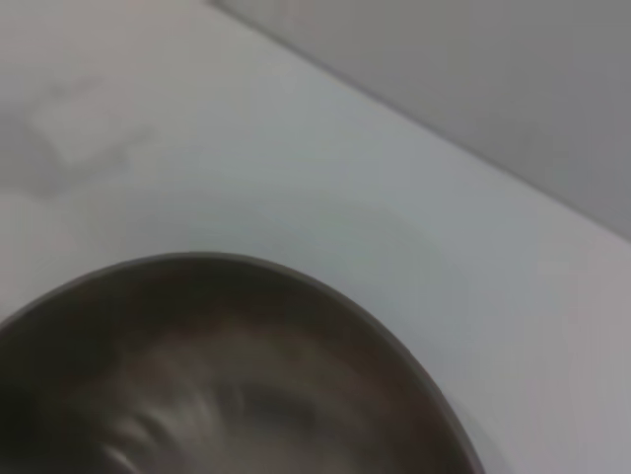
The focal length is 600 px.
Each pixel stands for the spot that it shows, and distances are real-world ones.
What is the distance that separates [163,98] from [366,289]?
0.23 metres

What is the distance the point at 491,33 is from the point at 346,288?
0.623 ft

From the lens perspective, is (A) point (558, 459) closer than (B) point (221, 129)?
Yes

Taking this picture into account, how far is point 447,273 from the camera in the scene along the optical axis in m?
0.39

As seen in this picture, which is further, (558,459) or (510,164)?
(510,164)

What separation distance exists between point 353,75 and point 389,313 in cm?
21.5

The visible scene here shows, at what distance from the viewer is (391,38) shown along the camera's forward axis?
443mm

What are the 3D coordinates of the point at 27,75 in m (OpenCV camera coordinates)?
(-0.235, -0.129, 0.479)

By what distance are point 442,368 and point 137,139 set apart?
27.1 cm

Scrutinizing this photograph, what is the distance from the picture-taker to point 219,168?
430mm

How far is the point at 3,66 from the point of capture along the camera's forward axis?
48.4 cm

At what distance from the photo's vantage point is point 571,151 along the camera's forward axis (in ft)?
1.34

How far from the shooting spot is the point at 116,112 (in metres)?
0.46

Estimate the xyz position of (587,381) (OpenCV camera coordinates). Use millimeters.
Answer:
(154, 83, 352)

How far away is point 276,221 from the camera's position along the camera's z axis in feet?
1.33

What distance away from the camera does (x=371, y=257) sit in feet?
1.29

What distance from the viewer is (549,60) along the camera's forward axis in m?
0.38

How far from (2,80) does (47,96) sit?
1.70 inches

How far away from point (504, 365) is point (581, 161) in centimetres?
15.4

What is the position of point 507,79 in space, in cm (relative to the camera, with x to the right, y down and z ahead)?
(12.4, -10.7, 40.5)
